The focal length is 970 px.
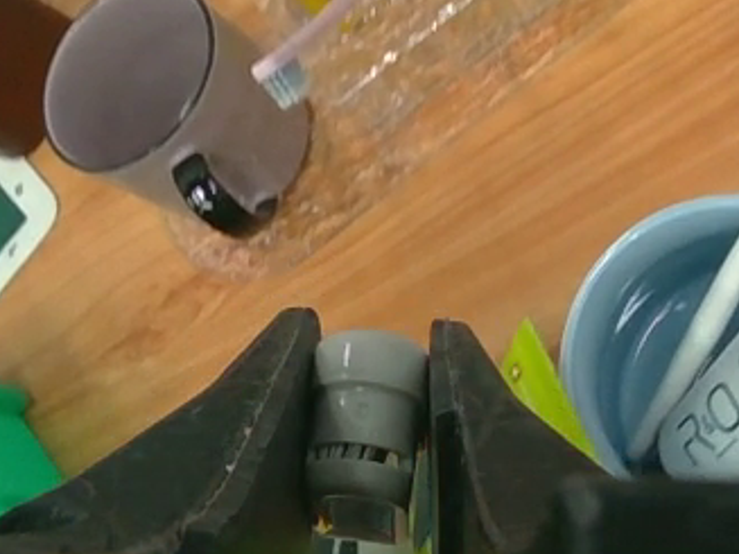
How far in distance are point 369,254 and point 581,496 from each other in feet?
1.303

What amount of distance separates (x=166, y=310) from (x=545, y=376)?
0.932 feet

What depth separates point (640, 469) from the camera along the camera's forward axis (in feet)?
0.967

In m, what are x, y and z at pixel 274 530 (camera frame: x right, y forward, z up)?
(-0.008, 0.083, -0.021)

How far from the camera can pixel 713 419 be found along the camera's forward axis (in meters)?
0.259

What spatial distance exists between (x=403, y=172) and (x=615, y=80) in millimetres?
101

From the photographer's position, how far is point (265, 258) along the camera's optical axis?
454 mm

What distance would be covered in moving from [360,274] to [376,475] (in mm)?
313

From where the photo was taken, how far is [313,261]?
1.457ft

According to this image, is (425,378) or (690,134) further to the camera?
(690,134)

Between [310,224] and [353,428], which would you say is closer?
[353,428]

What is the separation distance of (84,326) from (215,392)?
407mm

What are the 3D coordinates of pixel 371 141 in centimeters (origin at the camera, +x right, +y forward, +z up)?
(0.1, 44.4, 6.3)

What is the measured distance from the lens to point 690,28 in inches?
15.40

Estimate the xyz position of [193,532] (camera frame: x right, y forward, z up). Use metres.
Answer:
(-0.012, 0.069, -0.018)

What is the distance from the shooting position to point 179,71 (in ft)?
1.480

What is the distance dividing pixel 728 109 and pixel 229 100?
200mm

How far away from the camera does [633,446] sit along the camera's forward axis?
0.960 ft

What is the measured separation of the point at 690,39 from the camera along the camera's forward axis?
0.390m

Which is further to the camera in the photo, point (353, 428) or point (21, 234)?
point (21, 234)

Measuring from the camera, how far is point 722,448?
259 mm

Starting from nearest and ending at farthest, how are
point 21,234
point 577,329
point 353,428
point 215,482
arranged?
point 215,482 < point 353,428 < point 577,329 < point 21,234

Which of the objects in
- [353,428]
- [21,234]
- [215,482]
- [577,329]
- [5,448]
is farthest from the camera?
[21,234]
